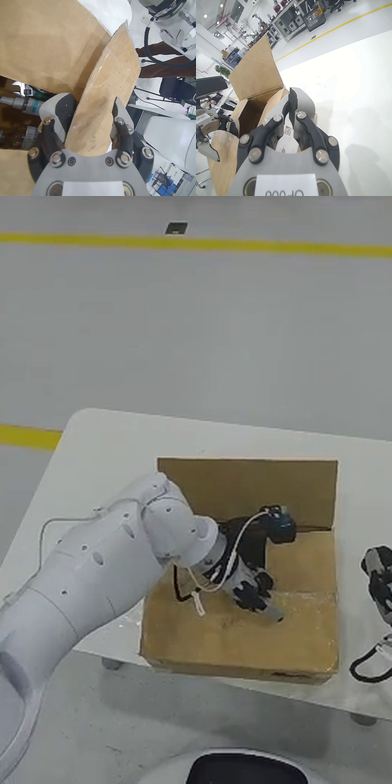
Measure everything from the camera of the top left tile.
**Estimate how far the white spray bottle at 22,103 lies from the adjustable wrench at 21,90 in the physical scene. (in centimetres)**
My estimate is 3.2 centimetres.

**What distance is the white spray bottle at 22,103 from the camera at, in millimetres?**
Its depth is about 187 millimetres.

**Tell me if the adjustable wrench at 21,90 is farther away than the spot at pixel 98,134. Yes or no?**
Yes

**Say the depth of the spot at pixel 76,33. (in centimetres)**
It's 10.5 centimetres away.

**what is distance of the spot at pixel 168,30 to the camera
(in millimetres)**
194 millimetres, roughly.

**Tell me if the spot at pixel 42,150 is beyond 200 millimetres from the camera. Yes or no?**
No

